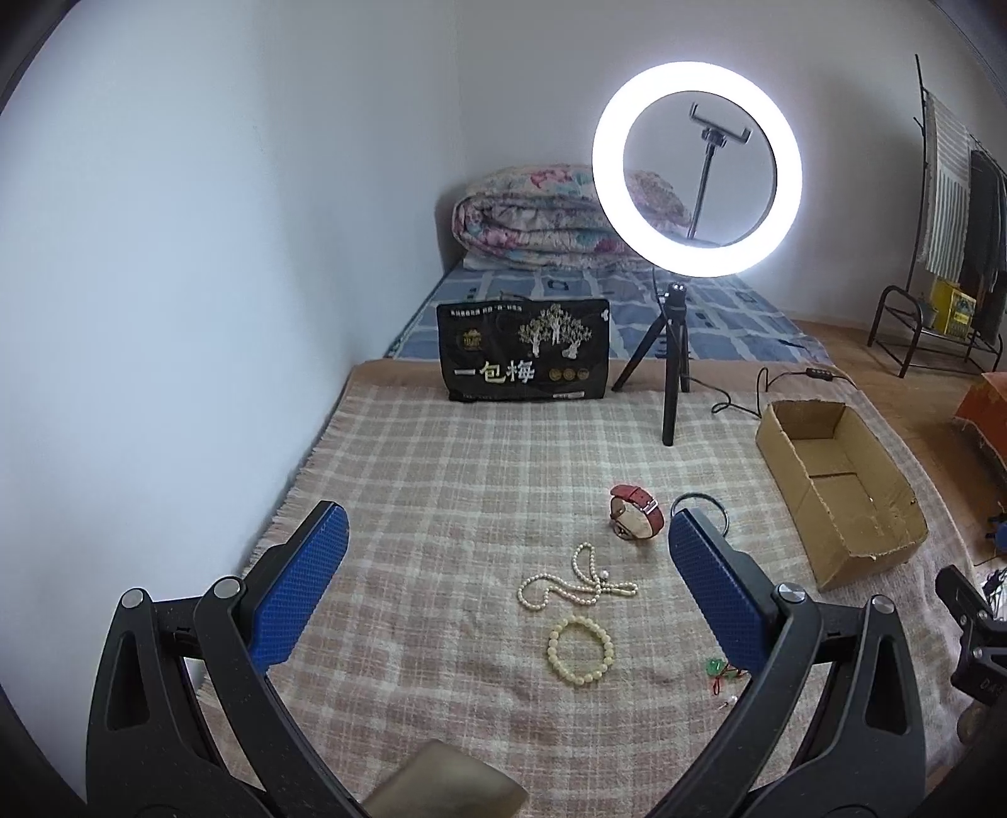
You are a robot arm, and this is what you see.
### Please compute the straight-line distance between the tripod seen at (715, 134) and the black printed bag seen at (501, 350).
It comes to 39 cm.

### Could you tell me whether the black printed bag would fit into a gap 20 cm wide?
yes

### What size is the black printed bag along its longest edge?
23 cm, roughly.

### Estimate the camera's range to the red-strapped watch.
About 34 cm from the camera.

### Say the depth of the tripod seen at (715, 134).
Approximately 30 cm.

